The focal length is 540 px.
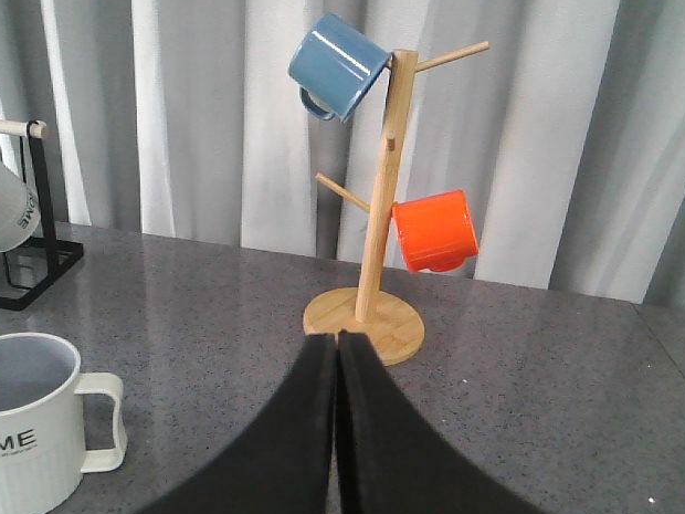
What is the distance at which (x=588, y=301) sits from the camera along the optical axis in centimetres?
69.6

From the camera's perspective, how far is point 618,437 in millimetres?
489

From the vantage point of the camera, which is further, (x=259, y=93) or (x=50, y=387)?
(x=259, y=93)

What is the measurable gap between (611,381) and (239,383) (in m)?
0.368

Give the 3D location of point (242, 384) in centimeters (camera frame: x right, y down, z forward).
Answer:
(-9.1, 11.5, 49.6)

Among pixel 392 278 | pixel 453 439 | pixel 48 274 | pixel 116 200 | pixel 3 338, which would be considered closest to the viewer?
pixel 3 338

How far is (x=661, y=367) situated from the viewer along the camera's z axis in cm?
58.9

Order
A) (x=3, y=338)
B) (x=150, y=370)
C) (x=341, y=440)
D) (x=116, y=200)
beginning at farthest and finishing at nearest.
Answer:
(x=116, y=200)
(x=150, y=370)
(x=3, y=338)
(x=341, y=440)

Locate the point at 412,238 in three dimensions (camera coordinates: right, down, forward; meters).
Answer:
(0.065, -0.017, 0.504)

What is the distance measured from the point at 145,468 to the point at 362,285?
261 millimetres

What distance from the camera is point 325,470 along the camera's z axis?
0.073m

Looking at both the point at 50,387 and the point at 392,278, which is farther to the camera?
the point at 392,278

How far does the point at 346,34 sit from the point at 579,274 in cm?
45.0

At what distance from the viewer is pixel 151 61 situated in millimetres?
617

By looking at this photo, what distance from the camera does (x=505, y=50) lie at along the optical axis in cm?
59.7

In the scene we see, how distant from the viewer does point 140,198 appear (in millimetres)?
714

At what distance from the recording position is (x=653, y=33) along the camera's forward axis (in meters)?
0.570

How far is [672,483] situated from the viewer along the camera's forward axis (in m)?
0.449

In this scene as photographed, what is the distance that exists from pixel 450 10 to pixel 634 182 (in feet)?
0.946

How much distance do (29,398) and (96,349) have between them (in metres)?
0.126

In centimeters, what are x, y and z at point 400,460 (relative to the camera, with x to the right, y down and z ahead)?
(0.7, 2.5, 6.8)

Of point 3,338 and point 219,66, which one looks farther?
point 219,66

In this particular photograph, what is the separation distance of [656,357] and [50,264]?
0.678m
